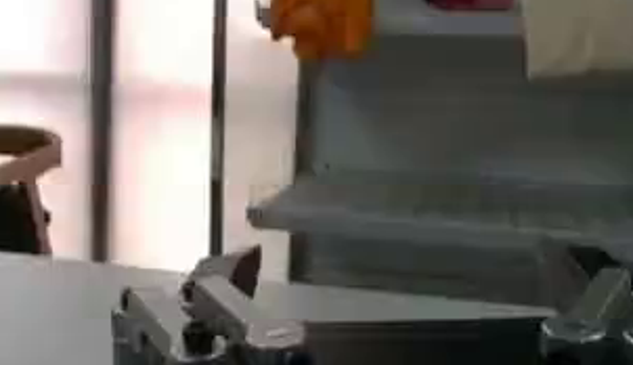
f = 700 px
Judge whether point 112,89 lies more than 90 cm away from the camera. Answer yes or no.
Yes

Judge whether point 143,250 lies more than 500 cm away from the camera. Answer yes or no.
No

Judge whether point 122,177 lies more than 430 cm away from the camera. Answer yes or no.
No

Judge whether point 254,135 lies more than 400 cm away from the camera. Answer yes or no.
No

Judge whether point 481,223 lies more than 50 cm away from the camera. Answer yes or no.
Yes

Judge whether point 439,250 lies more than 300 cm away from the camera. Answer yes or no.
No

